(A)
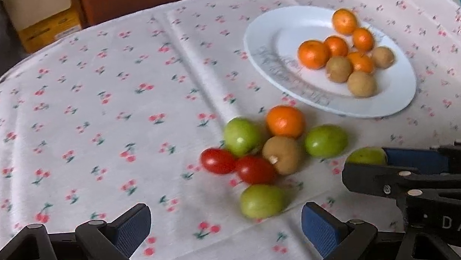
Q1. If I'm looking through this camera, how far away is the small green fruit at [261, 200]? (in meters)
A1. 0.180

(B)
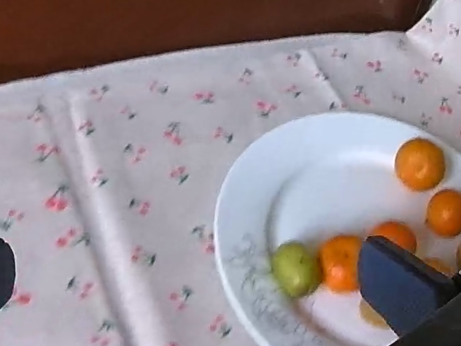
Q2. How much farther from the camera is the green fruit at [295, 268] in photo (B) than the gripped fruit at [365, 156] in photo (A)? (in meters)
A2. 0.093

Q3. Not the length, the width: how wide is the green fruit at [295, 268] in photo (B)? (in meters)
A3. 0.025

